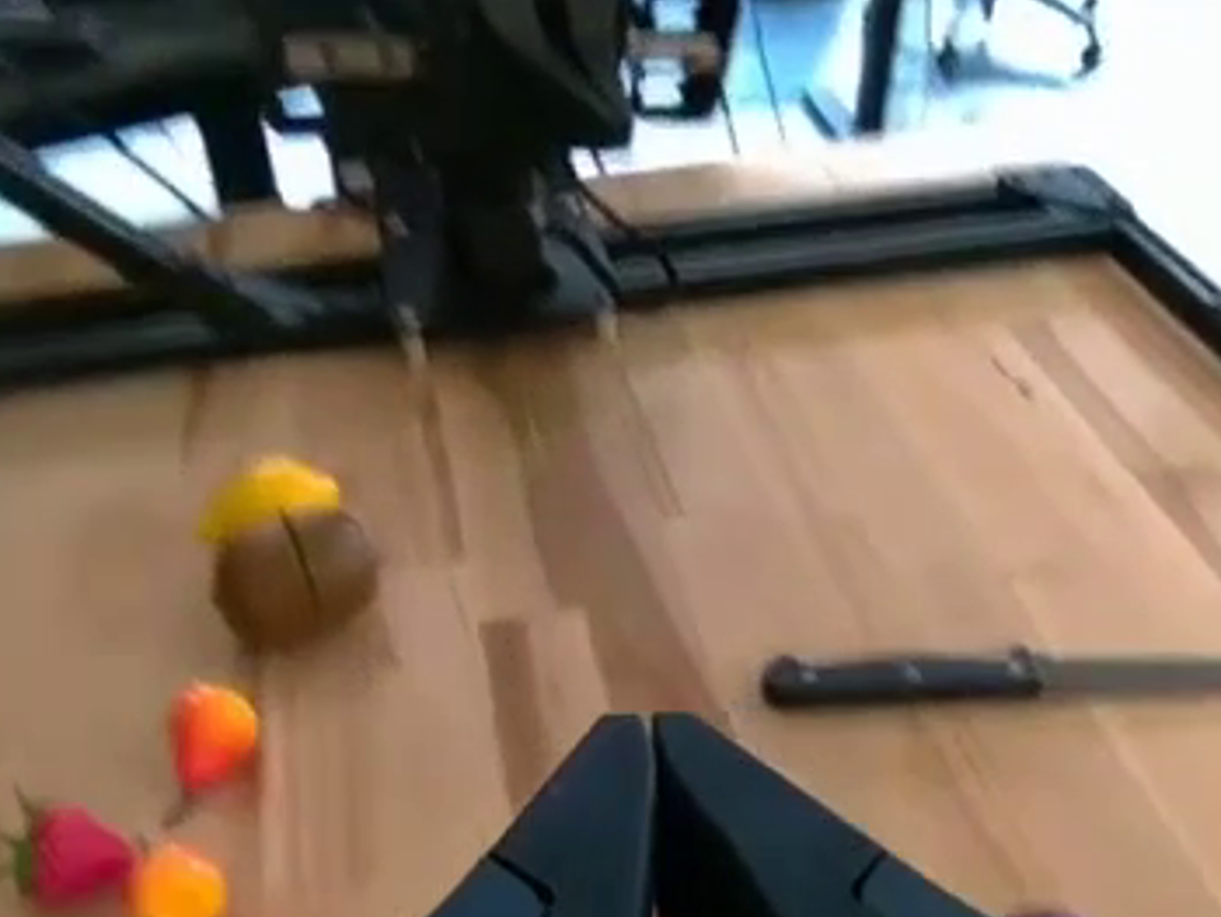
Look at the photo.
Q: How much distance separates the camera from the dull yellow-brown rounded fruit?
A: 17.6 inches, roughly.
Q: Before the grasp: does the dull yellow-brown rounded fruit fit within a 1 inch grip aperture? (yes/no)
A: no
